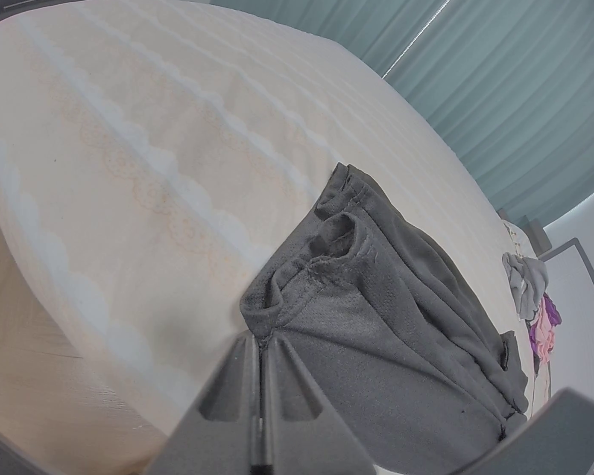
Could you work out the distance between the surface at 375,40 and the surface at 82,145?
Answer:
About 174.4 centimeters
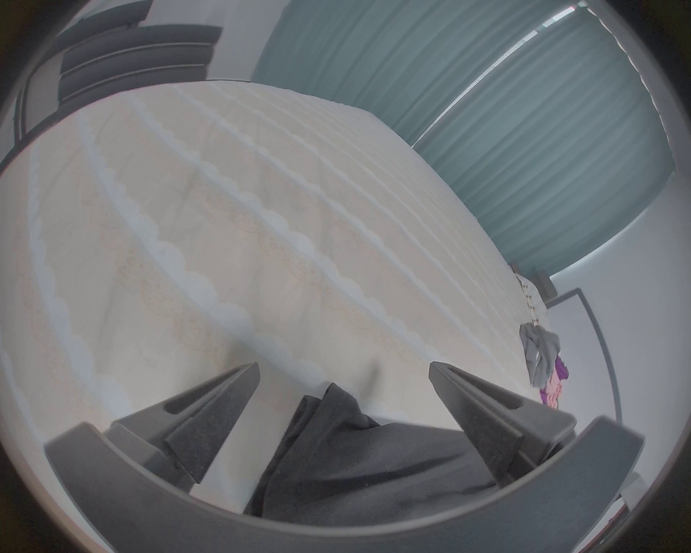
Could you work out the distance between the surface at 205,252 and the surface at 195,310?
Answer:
About 3.9 centimeters
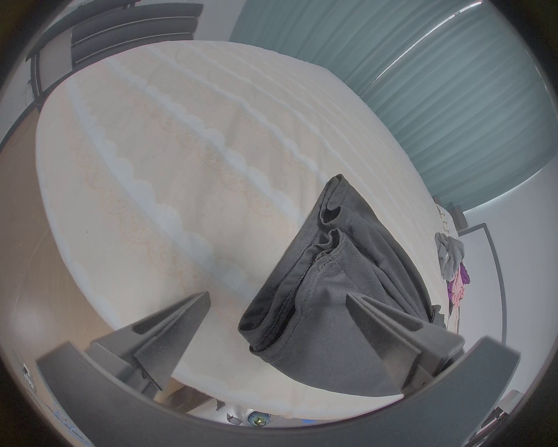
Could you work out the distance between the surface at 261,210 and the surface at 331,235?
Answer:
About 7.6 centimeters
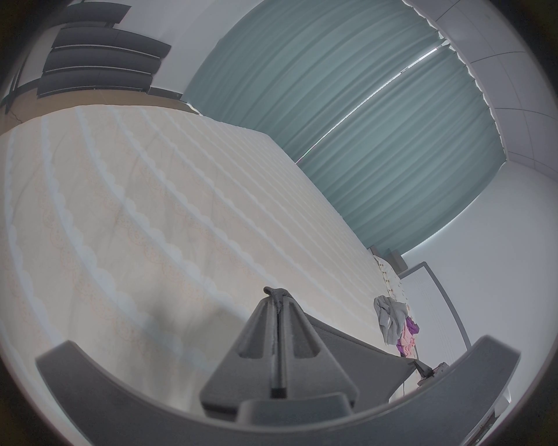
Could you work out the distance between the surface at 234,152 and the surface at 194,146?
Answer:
About 16.2 centimeters
